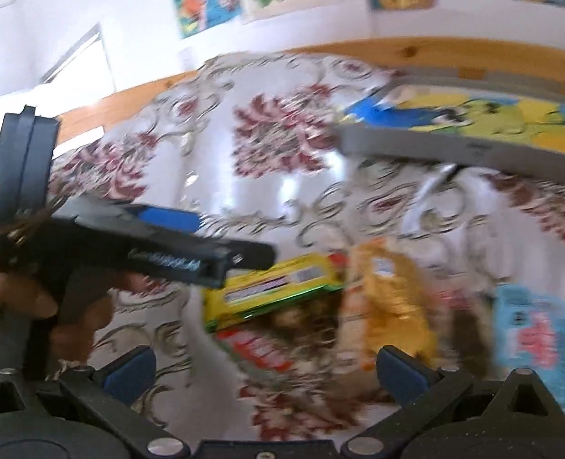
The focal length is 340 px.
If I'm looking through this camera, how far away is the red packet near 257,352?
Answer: Its depth is about 23.1 centimeters.
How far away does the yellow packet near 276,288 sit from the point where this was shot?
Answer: 26.1 centimeters from the camera.
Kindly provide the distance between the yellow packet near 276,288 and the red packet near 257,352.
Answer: Estimated: 5.2 centimeters.
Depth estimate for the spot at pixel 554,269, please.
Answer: It's about 21.2 centimeters away.
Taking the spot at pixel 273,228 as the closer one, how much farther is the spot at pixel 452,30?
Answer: About 14.8 centimeters.
